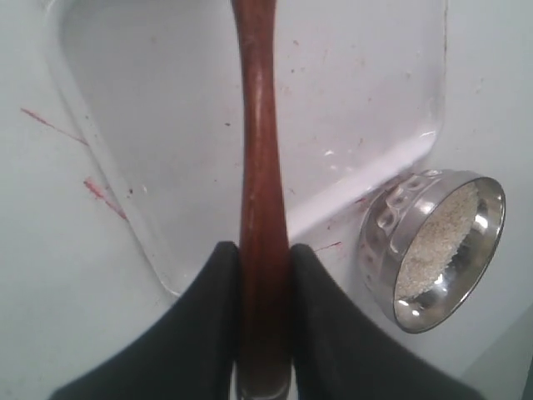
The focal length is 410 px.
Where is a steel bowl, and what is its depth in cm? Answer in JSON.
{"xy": [396, 216], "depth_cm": 30.6}
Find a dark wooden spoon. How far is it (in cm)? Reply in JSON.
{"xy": [263, 362], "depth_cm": 10.1}
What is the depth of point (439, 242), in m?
0.353
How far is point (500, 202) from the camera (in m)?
0.348
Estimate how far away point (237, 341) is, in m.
0.103
